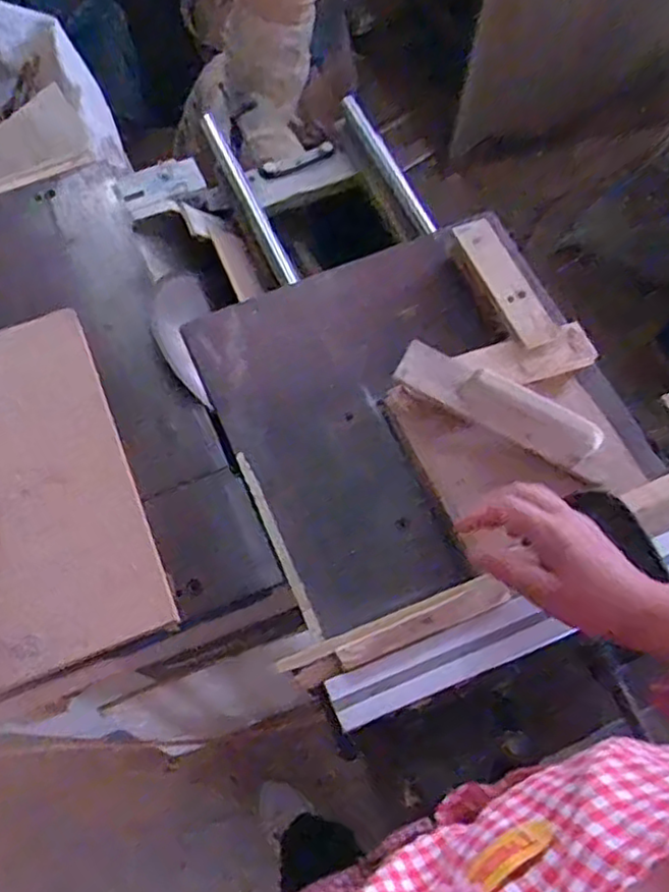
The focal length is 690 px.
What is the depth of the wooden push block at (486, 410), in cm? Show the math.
Edge pixels: (402, 357), (595, 454)
Physical size ≈ 18.7 cm
Size in the image = √((595 − 402)² + (454 − 357)²) = 216 px
Distance = focal length × physical size ÷ size in the image = 690 × 18.7 ÷ 216 = 59.7 cm
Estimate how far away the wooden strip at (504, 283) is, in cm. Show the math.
Edge pixels: (464, 222), (542, 346)
Physical size ≈ 14.1 cm
Size in the image = √((542 − 464)² + (346 − 222)²) = 146 px
Distance = focal length × physical size ÷ size in the image = 690 × 14.1 ÷ 146 = 66.6 cm
